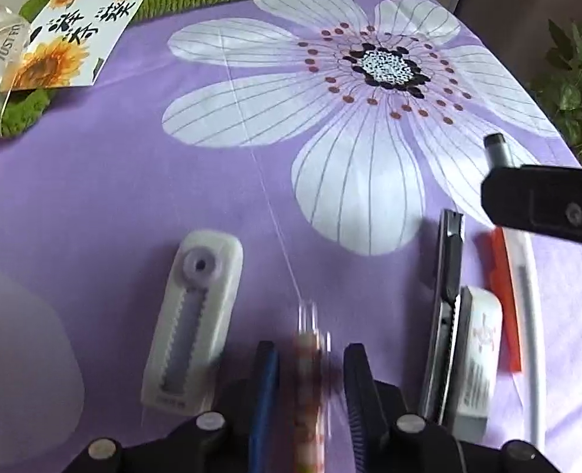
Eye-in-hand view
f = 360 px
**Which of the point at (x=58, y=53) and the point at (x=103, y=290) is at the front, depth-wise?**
the point at (x=103, y=290)

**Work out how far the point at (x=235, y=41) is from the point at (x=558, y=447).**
28.6 centimeters

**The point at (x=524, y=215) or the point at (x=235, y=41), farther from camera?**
the point at (x=235, y=41)

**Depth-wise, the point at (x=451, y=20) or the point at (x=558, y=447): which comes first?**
the point at (x=558, y=447)

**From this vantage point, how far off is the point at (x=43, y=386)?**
11.3 centimeters

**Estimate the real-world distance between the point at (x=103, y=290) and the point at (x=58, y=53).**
15.3 centimeters

